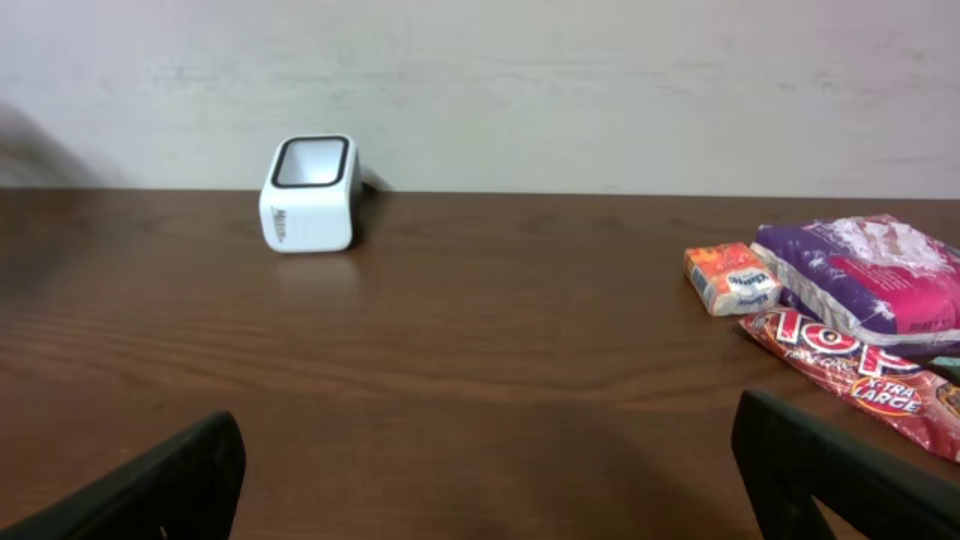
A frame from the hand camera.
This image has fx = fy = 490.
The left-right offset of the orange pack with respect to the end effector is 20.2 cm to the right.
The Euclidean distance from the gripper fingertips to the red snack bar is 33.1 cm.
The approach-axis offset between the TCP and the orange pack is 27.9 cm.
